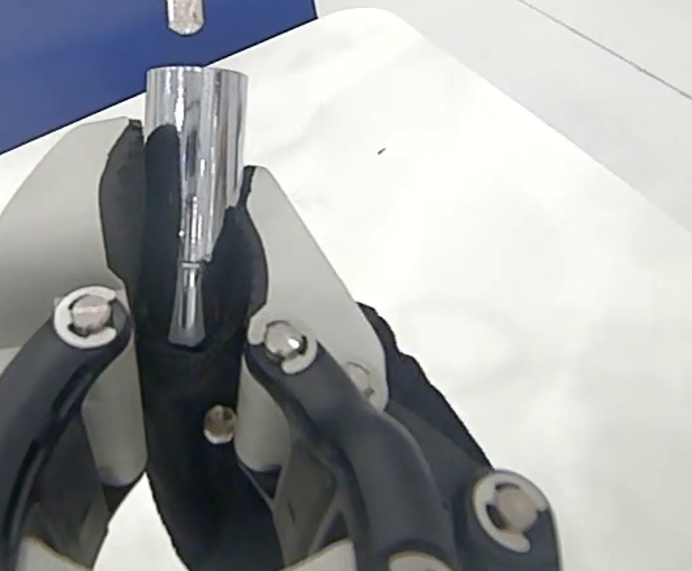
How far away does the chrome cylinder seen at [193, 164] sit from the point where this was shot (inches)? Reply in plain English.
Estimated at 4.0in.
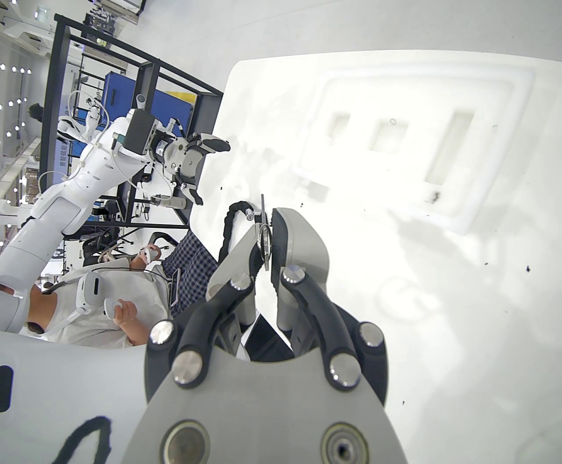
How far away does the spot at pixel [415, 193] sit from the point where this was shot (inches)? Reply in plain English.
Estimated at 11.2in.
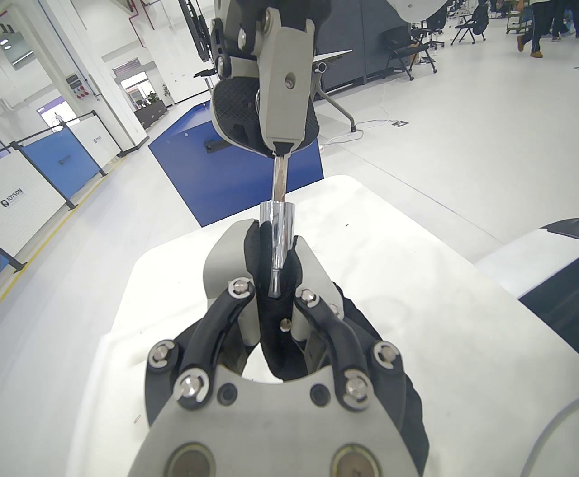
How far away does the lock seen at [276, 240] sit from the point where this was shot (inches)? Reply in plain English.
Estimated at 4.3in.
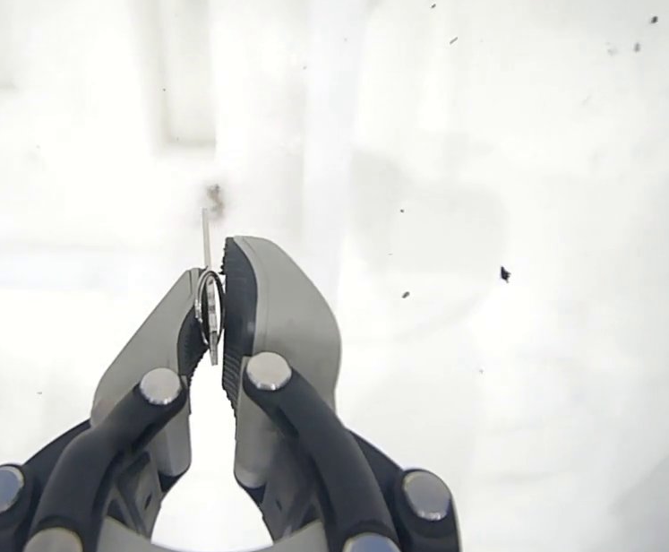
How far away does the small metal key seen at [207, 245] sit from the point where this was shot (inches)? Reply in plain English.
Estimated at 6.6in.
